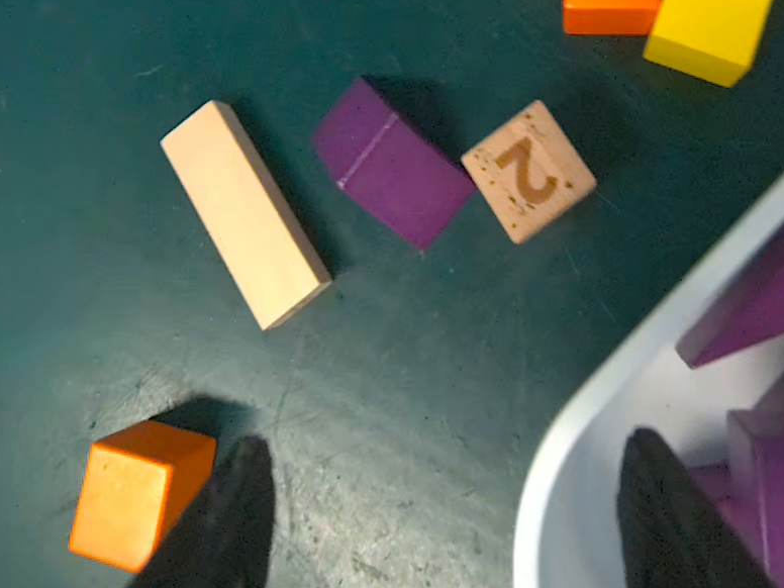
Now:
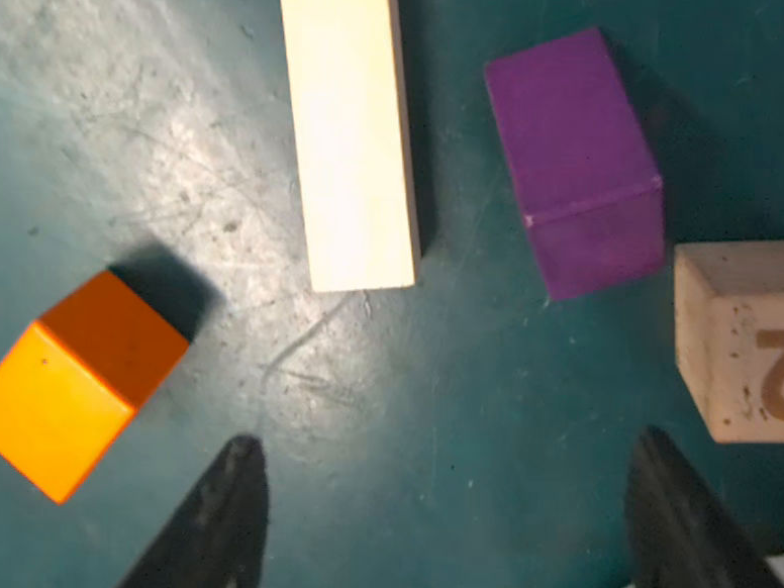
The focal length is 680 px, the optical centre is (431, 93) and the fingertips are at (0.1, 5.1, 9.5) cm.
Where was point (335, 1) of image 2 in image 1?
[202, 147]
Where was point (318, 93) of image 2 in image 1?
[215, 203]
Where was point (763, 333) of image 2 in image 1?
[499, 159]
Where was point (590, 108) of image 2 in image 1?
[361, 111]
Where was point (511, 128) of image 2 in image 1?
[329, 155]
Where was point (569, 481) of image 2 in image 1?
[506, 375]
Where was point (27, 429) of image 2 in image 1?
[111, 527]
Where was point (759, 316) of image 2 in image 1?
[491, 151]
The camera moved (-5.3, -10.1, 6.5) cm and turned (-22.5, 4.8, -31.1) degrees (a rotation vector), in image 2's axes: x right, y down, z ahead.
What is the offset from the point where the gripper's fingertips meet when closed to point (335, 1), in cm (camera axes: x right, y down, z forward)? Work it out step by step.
Match in image 1: (202, 147)
Lens distortion: small
Without the rotation = (202, 147) rotated by (22.5, -4.8, 31.1) degrees = (198, -280)
Shift in y = -280 - 1 = -281 px
Pixels from centre = -280 - 93 = -373 px
Depth = (focal length * move down - pixels from centre * move ahead) / shift = (680 * (-10.1) - (-373) * 6.5) / (-281) = (-6868 - (-2424.5)) / (-281) = -4443.5 / (-281) = 15.8 cm
Right of the camera = (x - centre x) * depth / focal length = (335 - 431) * 15.8 / 680 = -2.2 cm
Down from the camera = (y - centre y) * depth / focal length = (1 - 93) * 15.8 / 680 = -2.1 cm
Offset = (right, down, depth) - fingertips = (-2.2, -2.1, 15.8) - (0.1, 5.1, 9.5) = (-2.3, -7.2, 6.3) cm
Between the fingers? no
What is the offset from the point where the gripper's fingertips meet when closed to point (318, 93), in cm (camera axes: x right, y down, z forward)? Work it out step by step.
Match in image 1: (215, 203)
Lens distortion: small
Without the rotation = (215, 203) rotated by (22.5, -4.8, 31.1) degrees = (187, -212)
Shift in y = -212 - 93 = -305 px
Pixels from centre = -212 - 93 = -305 px
Depth = (focal length * move down - pixels from centre * move ahead) / shift = (680 * (-10.1) - (-305) * 6.5) / (-305) = (-6868 - (-1982.5)) / (-305) = -4885.5 / (-305) = 16.0 cm
Right of the camera = (x - centre x) * depth / focal length = (318 - 431) * 16.0 / 680 = -2.7 cm
Down from the camera = (y - centre y) * depth / focal length = (93 - 93) * 16.0 / 680 = 0.0 cm
Offset = (right, down, depth) - fingertips = (-2.7, 0.0, 16.0) - (0.1, 5.1, 9.5) = (-2.8, -5.1, 6.5) cm
Between the fingers? no
